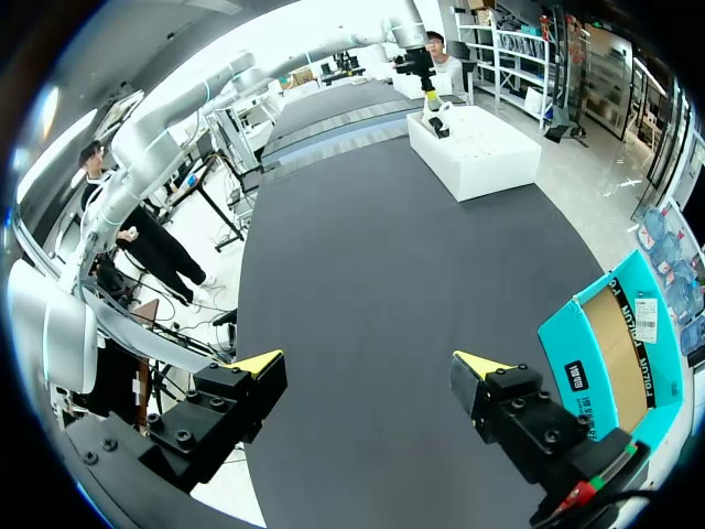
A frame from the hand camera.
How far into the scene is the spot at pixel (481,398), counting from the camera in centimeters? Answer: Maybe 7.3cm.
camera to the spot at pixel (327,344) distance pls
Use centimeters. Answer: Close to 46.5cm.
Report the depth value at the spot at pixel (289,353). Use centimeters. Answer: It's roughly 47.2cm from the lens.
Tell me how far into the scene the spot at pixel (407,101) sits, measured from the camera. Use centimeters. Answer: Maybe 114.6cm.
How far is the spot at pixel (481,398) to the spot at pixel (327,344) in centimeters? Answer: Close to 42.7cm.
Is it the spot at pixel (541,129) or the spot at pixel (301,171) that's closer to the camera? Answer: The spot at pixel (301,171) is closer.
